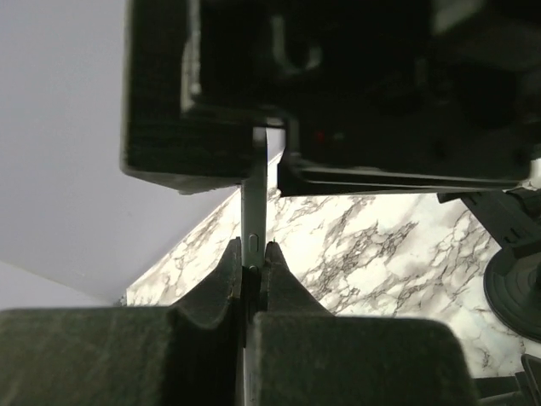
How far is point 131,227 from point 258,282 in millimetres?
656

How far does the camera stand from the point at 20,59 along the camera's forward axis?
0.473m

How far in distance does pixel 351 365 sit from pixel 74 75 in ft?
1.984

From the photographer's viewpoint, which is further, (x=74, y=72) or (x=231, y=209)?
(x=231, y=209)

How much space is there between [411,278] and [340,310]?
0.102 m

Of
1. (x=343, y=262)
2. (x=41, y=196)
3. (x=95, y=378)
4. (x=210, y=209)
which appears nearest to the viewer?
(x=95, y=378)

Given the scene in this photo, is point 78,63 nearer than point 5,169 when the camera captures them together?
Yes

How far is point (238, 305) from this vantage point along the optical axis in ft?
0.272

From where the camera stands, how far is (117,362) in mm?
31

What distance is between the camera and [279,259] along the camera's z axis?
0.119 meters

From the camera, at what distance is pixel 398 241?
17.99 inches

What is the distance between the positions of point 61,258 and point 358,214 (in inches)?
23.06

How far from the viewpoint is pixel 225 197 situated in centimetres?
73.6

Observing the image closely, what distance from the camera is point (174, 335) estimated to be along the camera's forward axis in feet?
0.126

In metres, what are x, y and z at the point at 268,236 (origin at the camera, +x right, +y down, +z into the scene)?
(-0.003, 0.061, 0.601)

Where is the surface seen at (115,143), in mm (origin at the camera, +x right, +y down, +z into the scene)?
(-272, -104, 585)

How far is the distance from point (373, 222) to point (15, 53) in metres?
0.564

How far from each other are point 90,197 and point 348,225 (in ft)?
1.545

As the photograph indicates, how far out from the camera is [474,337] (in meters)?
0.350

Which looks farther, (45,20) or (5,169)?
(5,169)

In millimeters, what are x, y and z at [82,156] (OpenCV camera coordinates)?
(-326, -80, 576)

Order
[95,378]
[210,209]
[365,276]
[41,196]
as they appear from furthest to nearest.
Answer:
[210,209]
[41,196]
[365,276]
[95,378]

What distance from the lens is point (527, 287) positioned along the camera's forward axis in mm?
334
